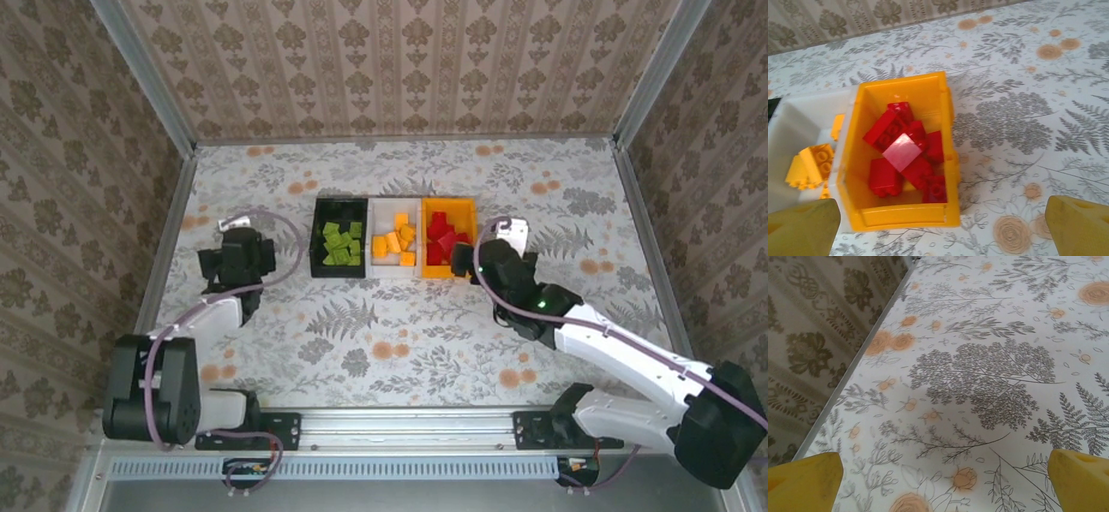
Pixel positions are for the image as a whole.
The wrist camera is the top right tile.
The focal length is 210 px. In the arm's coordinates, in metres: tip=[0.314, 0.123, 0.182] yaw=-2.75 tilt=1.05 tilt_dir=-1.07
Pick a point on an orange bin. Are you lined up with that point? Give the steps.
Orange bin: at (946, 107)
Where the gripper would land if lowered straight down: (970, 243)
Gap right in the picture ~ -0.009 m
Gap up in the picture ~ 0.131 m
Picture right, in the arm's axes = (cos(yaw), sin(yaw)) = (cos(-2.75), sin(-2.75)) = (-0.924, -0.382)
Picture up, in the arm's axes = (-sin(yaw), cos(yaw)) = (0.382, -0.924)
Move = gap right * picture right + gap up * picture up = -0.009 * (-0.924, -0.382) + 0.131 * (0.382, -0.924) = (0.058, -0.118) m
Goal = tip + move = (0.314, 0.123) + (0.058, -0.118) = (0.372, 0.005) m
Length of the move = sqrt(0.058**2 + (-0.118)**2) = 0.131 m
Lined up (within 0.02 m)? 0.131 >= 0.02, so no
